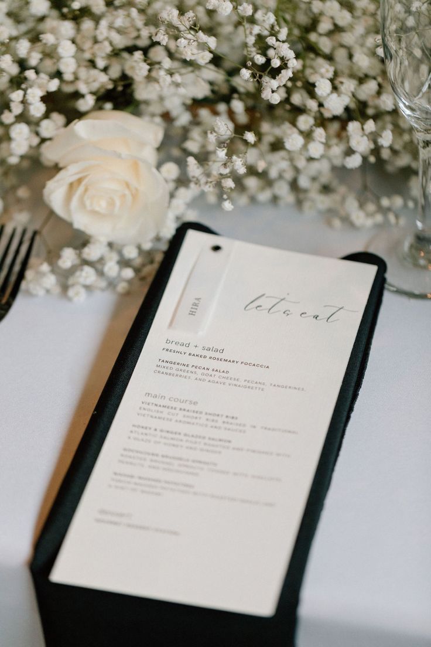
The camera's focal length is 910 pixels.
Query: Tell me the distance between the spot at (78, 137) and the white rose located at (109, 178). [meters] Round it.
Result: 0.03
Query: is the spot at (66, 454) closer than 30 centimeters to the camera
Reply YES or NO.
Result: NO
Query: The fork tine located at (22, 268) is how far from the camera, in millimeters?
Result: 497
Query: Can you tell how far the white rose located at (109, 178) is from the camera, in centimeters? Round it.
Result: 47
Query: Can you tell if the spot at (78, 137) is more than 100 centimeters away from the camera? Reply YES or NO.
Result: NO
